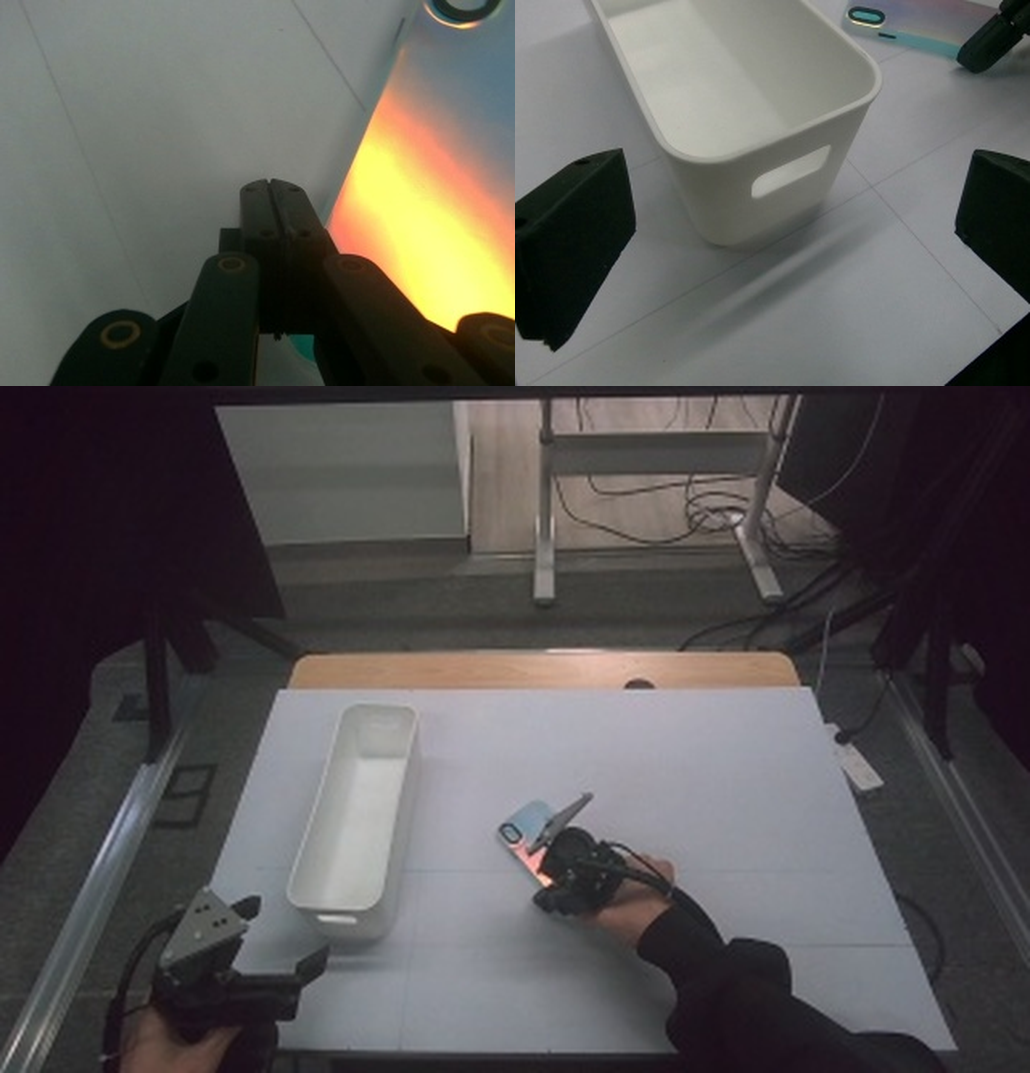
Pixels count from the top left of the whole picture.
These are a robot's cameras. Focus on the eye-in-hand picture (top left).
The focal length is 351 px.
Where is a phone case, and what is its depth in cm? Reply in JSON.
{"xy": [477, 145], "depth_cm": 10.7}
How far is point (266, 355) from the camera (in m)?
0.10
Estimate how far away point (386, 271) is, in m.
0.10
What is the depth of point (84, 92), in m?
0.13
